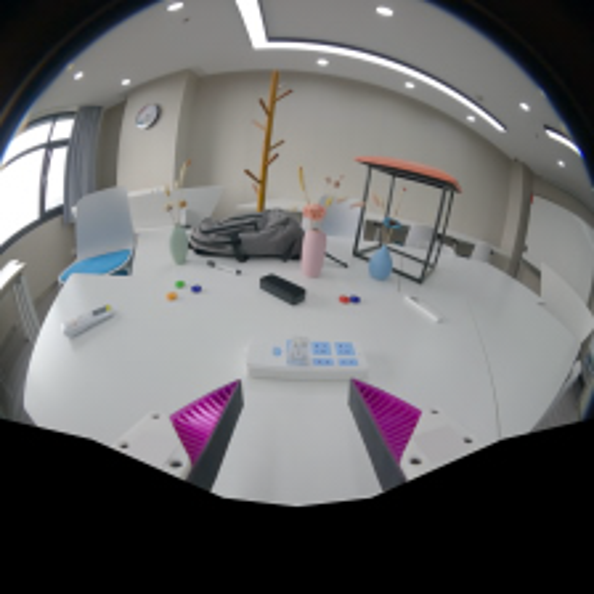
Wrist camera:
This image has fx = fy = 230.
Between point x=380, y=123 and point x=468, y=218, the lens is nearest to point x=380, y=123.
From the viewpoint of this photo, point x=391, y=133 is 2.2 meters away.
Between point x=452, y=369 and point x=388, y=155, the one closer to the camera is point x=452, y=369.
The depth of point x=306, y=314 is 0.6 meters.
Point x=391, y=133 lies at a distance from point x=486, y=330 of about 2.8 meters.
